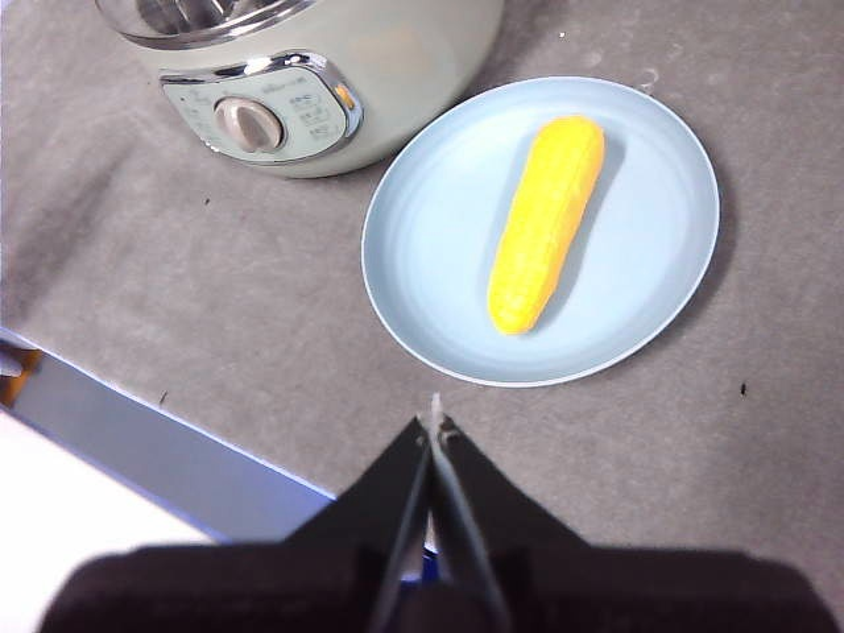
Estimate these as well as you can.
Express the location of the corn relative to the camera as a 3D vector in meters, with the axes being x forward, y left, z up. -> [0.327, -0.074, 0.090]
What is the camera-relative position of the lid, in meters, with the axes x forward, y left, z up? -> [0.371, 0.175, 0.181]
